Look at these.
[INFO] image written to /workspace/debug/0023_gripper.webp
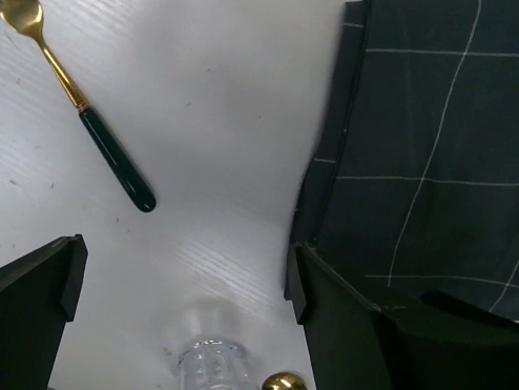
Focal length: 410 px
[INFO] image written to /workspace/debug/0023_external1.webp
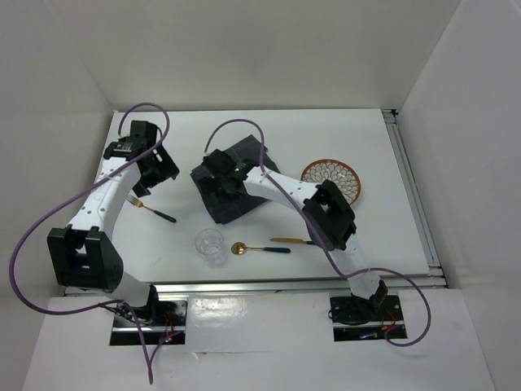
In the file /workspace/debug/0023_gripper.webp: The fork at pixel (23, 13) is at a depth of 245 millimetres.
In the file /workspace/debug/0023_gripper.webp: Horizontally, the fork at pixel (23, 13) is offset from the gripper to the left.
